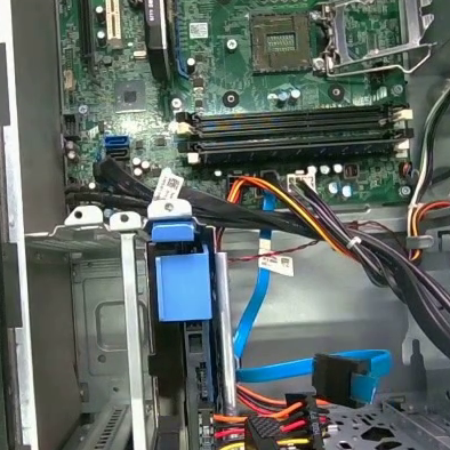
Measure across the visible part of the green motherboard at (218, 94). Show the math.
Actual span ≈ 24.5 cm
Edge pixels: (63, 94), (406, 94)
Span in the image = 406 - 63 = 343 px
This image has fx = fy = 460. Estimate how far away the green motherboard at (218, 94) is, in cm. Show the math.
Depth = focal length × actual span / span in the image = 460 × 24.5 / 343 = 32.9 cm
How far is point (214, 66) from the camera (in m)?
0.324
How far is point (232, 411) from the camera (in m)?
0.190
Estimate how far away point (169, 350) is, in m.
0.185
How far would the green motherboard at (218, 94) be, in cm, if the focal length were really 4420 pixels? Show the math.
Depth = focal length × actual span / span in the image = 4420 × 24.5 / 343 = 315.7 cm
